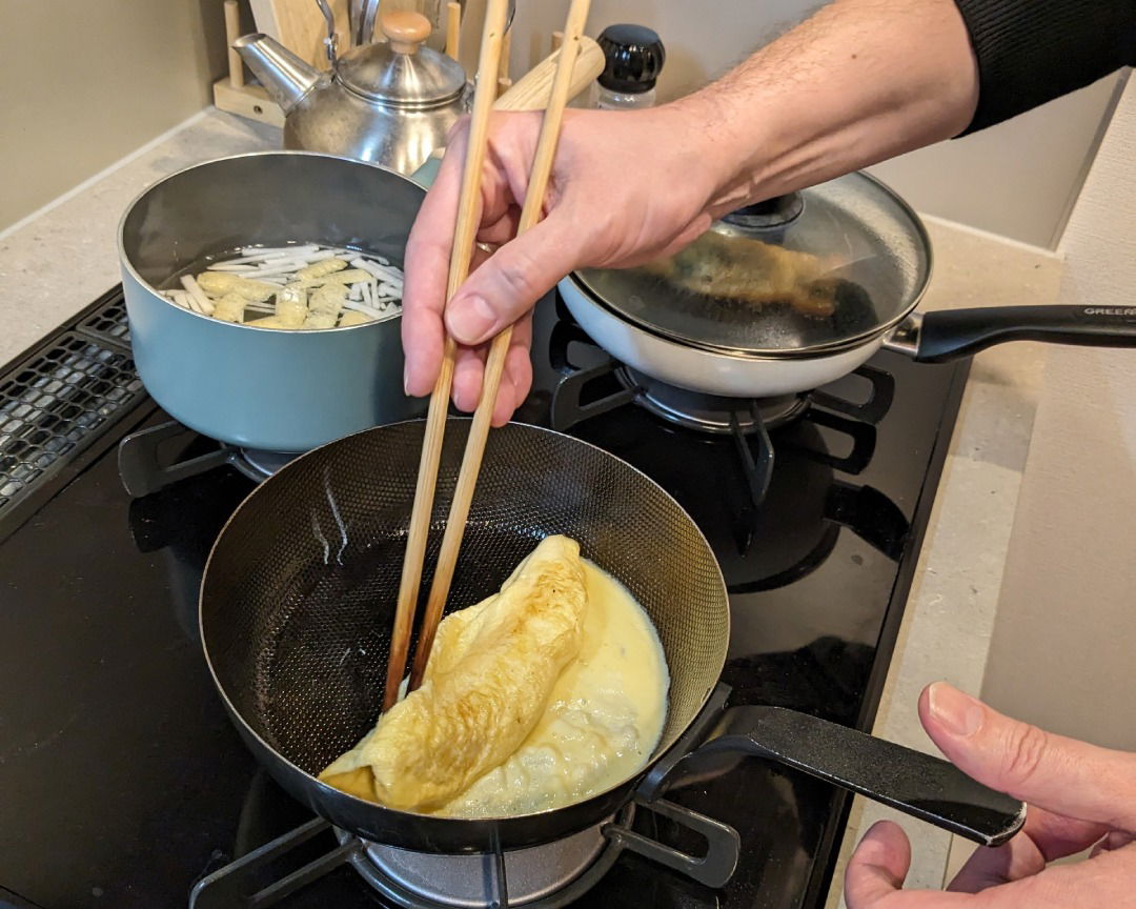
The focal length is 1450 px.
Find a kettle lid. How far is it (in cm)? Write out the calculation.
Position in the image: (402, 66)
Edges: (340, 58), (465, 75)
Size in pixels = sqrt((465 - 340)^2 + (75 - 58)^2) = 126 px
Physical size ≈ 8.1 cm
Depth = focal length * physical size / size in pixels = 1450 * 8.1 / 126 = 93.2 cm
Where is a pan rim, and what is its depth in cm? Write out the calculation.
Position in the image: (421, 815)
Edges: (198, 634), (725, 666)
Size in pixels = sqrt((725 - 198)^2 + (666 - 634)^2) = 528 px
Physical size ≈ 22.5 cm
Depth = focal length * physical size / size in pixels = 1450 * 22.5 / 528 = 61.8 cm
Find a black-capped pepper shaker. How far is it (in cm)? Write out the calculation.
Position in the image: (628, 67)
Edges: (620, 109), (637, 25)
Size in pixels = sqrt((637 - 620)^2 + (109 - 25)^2) = 86 px
Physical size ≈ 5.8 cm
Depth = focal length * physical size / size in pixels = 1450 * 5.8 / 86 = 97.8 cm
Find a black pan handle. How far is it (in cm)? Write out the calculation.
Position in the image: (867, 768)
Edges: (721, 724), (1023, 820)
Size in pixels = sqrt((1023 - 721)^2 + (820 - 724)^2) = 317 px
Physical size ≈ 13.0 cm
Depth = focal length * physical size / size in pixels = 1450 * 13.0 / 317 = 59.5 cm
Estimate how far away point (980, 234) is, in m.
1.071
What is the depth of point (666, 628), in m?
0.754
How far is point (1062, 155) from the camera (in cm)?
100.0
